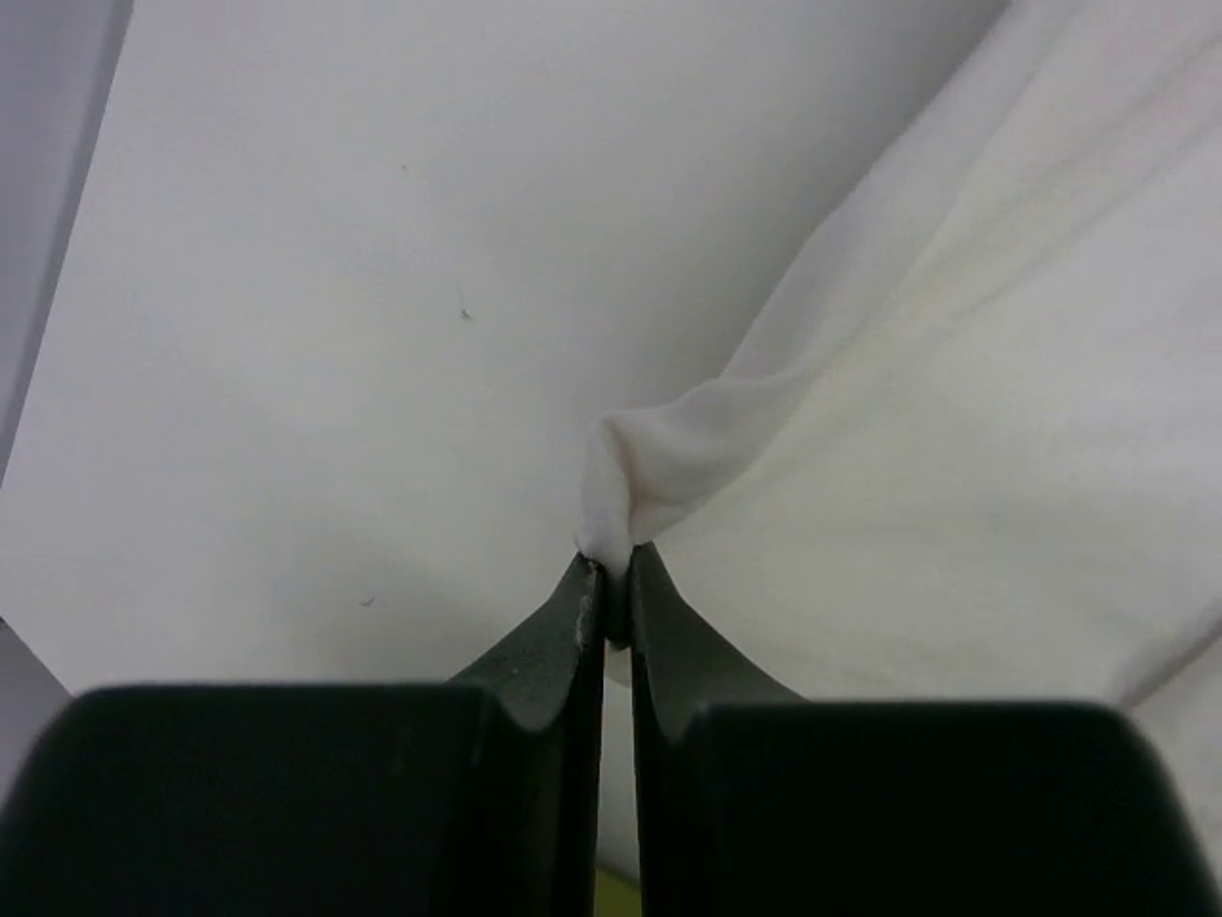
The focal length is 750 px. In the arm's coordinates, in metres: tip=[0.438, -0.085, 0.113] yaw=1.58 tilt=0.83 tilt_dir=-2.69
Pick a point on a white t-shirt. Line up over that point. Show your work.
White t-shirt: at (955, 421)
Where the gripper would land: (750, 477)
Gap right in the picture: about 0.059 m
Gap up in the picture: about 0.019 m
Picture right, in the arm's axes = (cos(yaw), sin(yaw)) = (cos(1.58), sin(1.58)) = (-0.009, 1.000)
Picture up, in the arm's axes = (-sin(yaw), cos(yaw)) = (-1.000, -0.009)
Move = gap right * picture right + gap up * picture up = 0.059 * (-0.009, 1.000) + 0.019 * (-1.000, -0.009) = (-0.020, 0.059) m
New position = tip + move = (0.438, -0.085) + (-0.020, 0.059) = (0.418, -0.026) m
Length of the move = sqrt((-0.020)^2 + 0.059^2) = 0.062 m
Lined up to begin with (within 0.02 m)? 0.062 >= 0.02, so no
